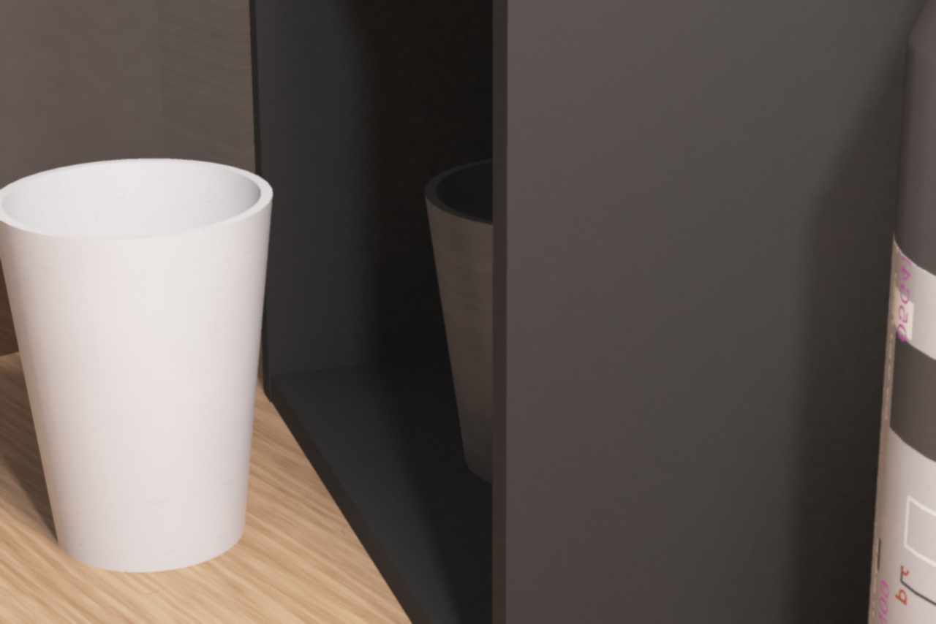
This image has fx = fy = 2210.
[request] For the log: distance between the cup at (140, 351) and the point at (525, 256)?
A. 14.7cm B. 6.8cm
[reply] A
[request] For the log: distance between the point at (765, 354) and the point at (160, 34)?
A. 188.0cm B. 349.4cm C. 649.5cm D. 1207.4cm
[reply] B
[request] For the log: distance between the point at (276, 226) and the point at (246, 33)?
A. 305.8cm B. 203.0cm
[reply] A
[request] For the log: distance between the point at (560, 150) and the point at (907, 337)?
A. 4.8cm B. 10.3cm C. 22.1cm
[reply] B
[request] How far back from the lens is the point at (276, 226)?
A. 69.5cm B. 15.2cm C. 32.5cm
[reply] A
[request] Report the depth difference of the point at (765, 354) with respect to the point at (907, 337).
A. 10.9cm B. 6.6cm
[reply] A
